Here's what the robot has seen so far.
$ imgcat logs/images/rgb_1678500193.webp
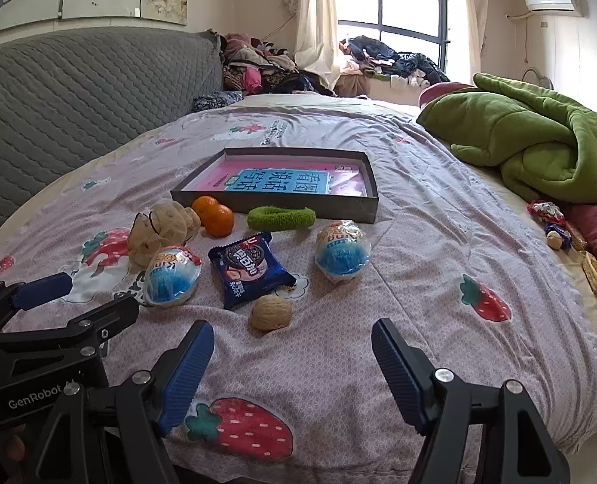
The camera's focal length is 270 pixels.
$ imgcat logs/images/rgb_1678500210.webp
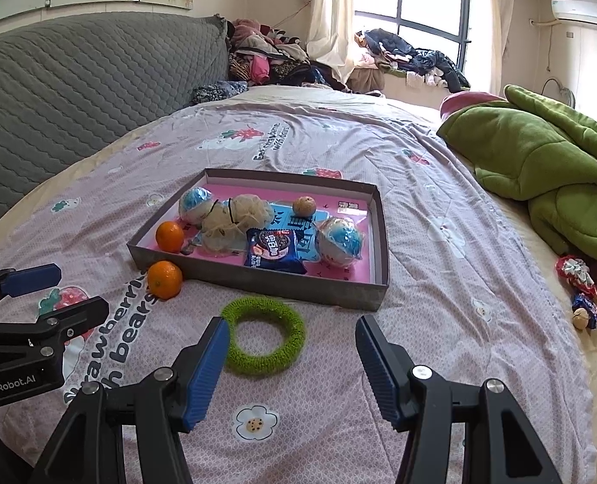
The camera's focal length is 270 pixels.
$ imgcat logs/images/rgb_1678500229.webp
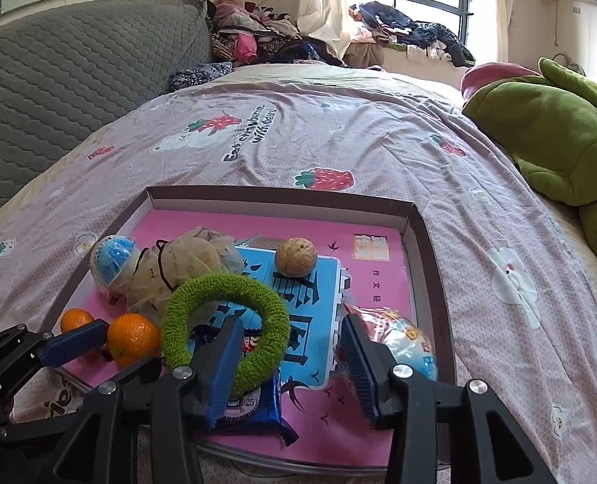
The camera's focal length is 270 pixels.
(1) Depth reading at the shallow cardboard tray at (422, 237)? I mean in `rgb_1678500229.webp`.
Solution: Roughly 21.1 cm.
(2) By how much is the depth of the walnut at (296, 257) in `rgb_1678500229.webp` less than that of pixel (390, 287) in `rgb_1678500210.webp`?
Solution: 7.8 cm.
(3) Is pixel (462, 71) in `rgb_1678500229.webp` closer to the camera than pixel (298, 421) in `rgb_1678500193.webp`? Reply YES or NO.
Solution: NO.
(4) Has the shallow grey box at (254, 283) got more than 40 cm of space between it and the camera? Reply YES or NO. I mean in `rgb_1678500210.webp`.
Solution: NO.
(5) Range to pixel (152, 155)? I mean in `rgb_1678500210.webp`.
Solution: Roughly 55.6 cm.
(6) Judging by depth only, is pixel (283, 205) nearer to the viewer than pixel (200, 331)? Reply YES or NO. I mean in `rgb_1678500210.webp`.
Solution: NO.
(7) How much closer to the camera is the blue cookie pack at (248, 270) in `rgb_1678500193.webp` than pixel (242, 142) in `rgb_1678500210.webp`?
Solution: 37.0 cm.
